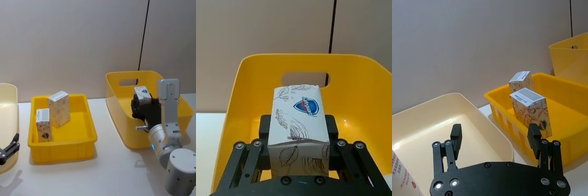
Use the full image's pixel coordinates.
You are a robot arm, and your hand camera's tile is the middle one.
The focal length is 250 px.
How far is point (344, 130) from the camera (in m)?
0.400
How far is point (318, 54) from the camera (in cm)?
38.7
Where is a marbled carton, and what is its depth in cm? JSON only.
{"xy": [298, 124], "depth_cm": 15.4}
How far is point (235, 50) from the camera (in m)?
0.400
